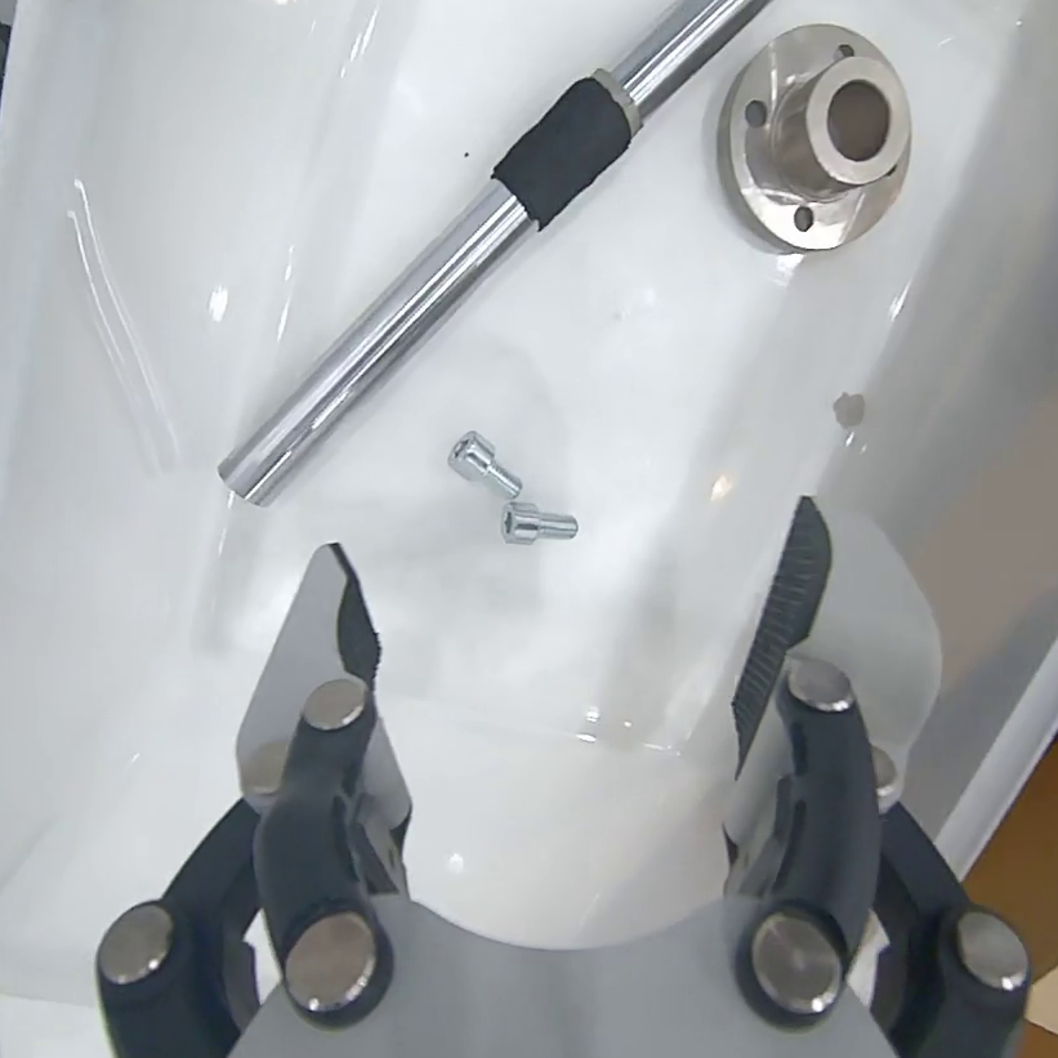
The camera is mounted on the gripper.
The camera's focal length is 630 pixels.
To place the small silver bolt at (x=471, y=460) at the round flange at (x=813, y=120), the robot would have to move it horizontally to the right in the image.
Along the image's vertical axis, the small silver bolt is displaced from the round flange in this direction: down.
